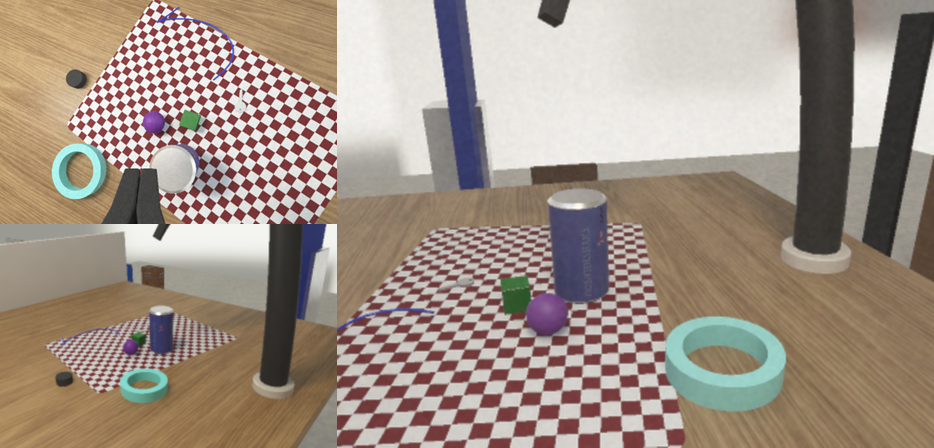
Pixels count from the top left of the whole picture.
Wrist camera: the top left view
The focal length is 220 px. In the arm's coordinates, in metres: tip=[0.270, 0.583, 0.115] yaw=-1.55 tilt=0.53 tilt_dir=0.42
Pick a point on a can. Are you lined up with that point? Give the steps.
Can: at (175, 167)
Where the gripper would land: (180, 159)
Error right in the picture ≈ -0.006 m
Error up in the picture ≈ -0.011 m
Picture right, in the arm's axes = (cos(yaw), sin(yaw)) = (cos(-1.55), sin(-1.55)) = (0.021, -1.000)
Picture up, in the arm's axes = (-sin(yaw), cos(yaw)) = (1.000, 0.021)
Move = error right × picture right + error up × picture up = -0.006 × (0.021, -1.000) + (-0.011) × (1.000, 0.021) = (-0.011, 0.006) m
Target = tip + move = (0.270, 0.583) + (-0.011, 0.006) = (0.259, 0.589) m
Length of the move = √((-0.011)² + 0.006²) = 0.013 m
Lined up (within 0.02 m)? 0.013 < 0.02, so yes
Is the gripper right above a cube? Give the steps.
Cube: at (189, 120)
Where the gripper would land: (180, 159)
Error right in the picture ≈ 0.006 m
Error up in the picture ≈ 0.062 m
Picture right, in the arm's axes = (cos(yaw), sin(yaw)) = (cos(-1.55), sin(-1.55)) = (0.021, -1.000)
Picture up, in the arm's axes = (-sin(yaw), cos(yaw)) = (1.000, 0.021)
Move = error right × picture right + error up × picture up = 0.006 × (0.021, -1.000) + 0.062 × (1.000, 0.021) = (0.062, -0.005) m
Target = tip + move = (0.270, 0.583) + (0.062, -0.005) = (0.332, 0.578) m
Length of the move = √(0.062² + (-0.005)²) = 0.062 m
Lined up (within 0.02 m)? 0.062 ≥ 0.02, so no
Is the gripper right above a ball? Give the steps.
Ball: at (154, 122)
Where the gripper would land: (180, 159)
Error right in the picture ≈ -0.058 m
Error up in the picture ≈ 0.058 m
Picture right, in the arm's axes = (cos(yaw), sin(yaw)) = (cos(-1.55), sin(-1.55)) = (0.021, -1.000)
Picture up, in the arm's axes = (-sin(yaw), cos(yaw)) = (1.000, 0.021)
Move = error right × picture right + error up × picture up = -0.058 × (0.021, -1.000) + 0.058 × (1.000, 0.021) = (0.057, 0.059) m
Target = tip + move = (0.270, 0.583) + (0.057, 0.059) = (0.327, 0.642) m
Length of the move = √(0.057² + 0.059²) = 0.082 m
Lined up (within 0.02 m)? 0.082 ≥ 0.02, so no
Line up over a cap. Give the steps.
Cap: at (76, 79)
Where the gripper would land: (180, 159)
Error right in the picture ≈ -0.235 m
Error up in the picture ≈ 0.155 m
Picture right, in the arm's axes = (cos(yaw), sin(yaw)) = (cos(-1.55), sin(-1.55)) = (0.021, -1.000)
Picture up, in the arm's axes = (-sin(yaw), cos(yaw)) = (1.000, 0.021)
Move = error right × picture right + error up × picture up = -0.235 × (0.021, -1.000) + 0.155 × (1.000, 0.021) = (0.150, 0.238) m
Target = tip + move = (0.270, 0.583) + (0.150, 0.238) = (0.420, 0.821) m
Length of the move = √(0.150² + 0.238²) = 0.281 m
Already lined up (within 0.02 m)? 0.281 ≥ 0.02, so no
